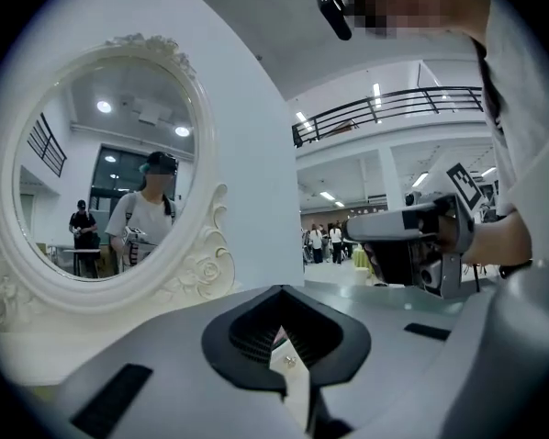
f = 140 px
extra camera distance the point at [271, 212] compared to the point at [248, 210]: 11.9 cm
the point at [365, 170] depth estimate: 296.4 cm
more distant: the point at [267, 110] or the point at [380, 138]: the point at [380, 138]
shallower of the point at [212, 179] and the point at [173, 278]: the point at [173, 278]
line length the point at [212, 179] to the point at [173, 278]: 25.6 cm
